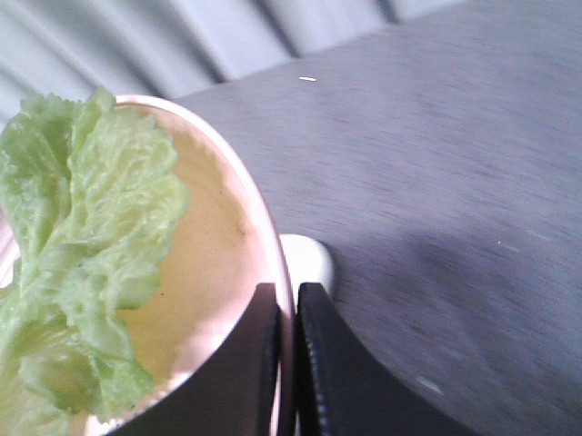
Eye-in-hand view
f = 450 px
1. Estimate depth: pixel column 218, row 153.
about 0.147 meters
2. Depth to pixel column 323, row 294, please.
about 0.108 meters
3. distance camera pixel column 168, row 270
about 0.157 meters
